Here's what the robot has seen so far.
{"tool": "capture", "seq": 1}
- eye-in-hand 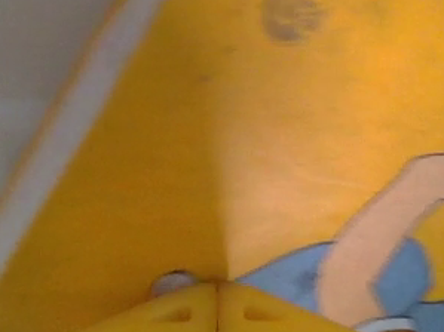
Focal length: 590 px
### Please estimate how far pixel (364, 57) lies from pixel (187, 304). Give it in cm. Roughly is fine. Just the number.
4

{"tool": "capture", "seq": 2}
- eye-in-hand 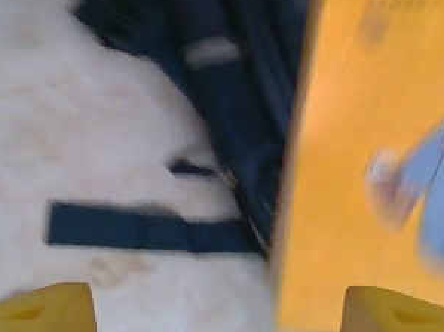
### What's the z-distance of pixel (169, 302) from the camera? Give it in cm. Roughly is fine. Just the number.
39

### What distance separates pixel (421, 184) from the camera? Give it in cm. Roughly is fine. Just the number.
19

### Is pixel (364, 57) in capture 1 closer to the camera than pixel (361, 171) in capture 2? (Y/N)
Y

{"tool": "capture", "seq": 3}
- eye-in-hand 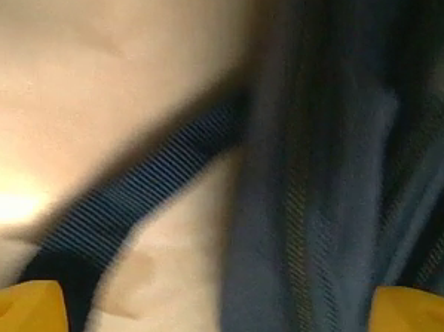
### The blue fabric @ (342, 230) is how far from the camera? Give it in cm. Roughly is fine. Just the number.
14

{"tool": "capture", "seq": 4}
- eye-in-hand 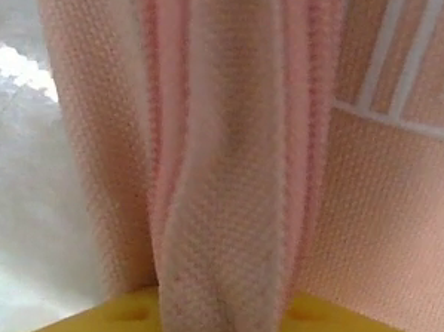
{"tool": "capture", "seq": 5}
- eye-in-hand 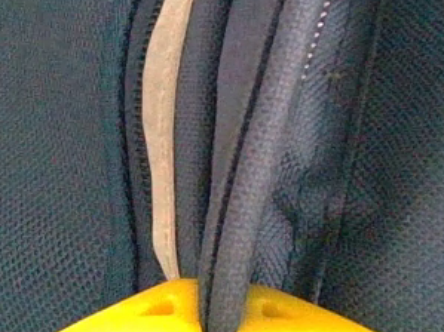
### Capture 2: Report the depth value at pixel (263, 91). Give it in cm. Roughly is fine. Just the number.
38

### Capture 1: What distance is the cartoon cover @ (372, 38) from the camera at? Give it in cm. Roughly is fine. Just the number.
8

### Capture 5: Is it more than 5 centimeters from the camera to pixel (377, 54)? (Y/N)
Y

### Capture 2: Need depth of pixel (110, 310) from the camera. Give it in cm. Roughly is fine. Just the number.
36

